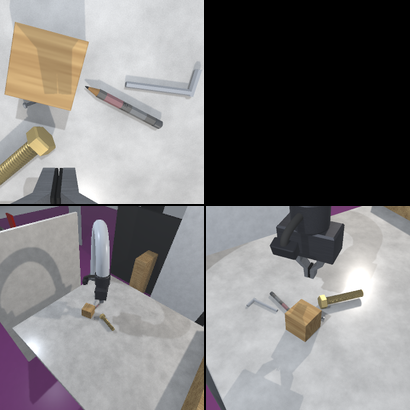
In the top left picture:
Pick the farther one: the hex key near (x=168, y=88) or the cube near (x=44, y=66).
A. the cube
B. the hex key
B. the hex key
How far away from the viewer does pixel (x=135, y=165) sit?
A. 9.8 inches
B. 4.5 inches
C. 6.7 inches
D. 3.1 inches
A. 9.8 inches
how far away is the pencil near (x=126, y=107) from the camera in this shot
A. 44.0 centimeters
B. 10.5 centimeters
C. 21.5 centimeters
C. 21.5 centimeters
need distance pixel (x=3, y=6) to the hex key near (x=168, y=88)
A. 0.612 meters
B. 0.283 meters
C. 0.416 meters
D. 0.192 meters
D. 0.192 meters
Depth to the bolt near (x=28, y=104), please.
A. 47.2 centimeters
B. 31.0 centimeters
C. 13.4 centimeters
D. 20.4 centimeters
D. 20.4 centimeters
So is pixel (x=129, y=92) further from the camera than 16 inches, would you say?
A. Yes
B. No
B. No
